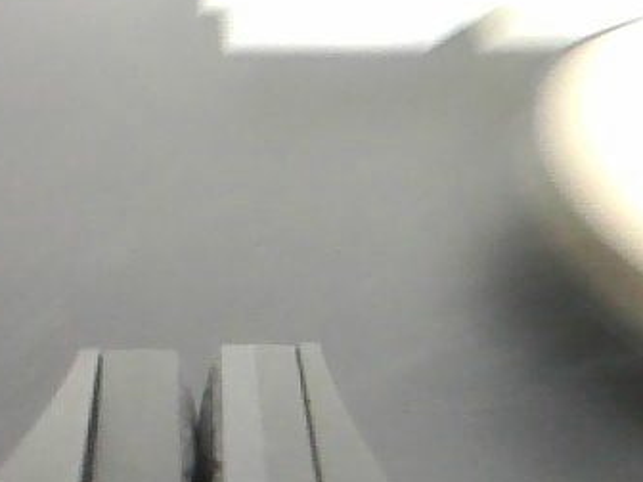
Depth-wise, how much farther is the point at 31,140 than the point at 330,454? (in cm) Digits only.
38.3
Order the point at 154,339 and the point at 228,423 by distance to the camera: which is closest?
point at 228,423
How far is the point at 270,184 from me, looking through this camera? (in cm) Digits only.
48.2
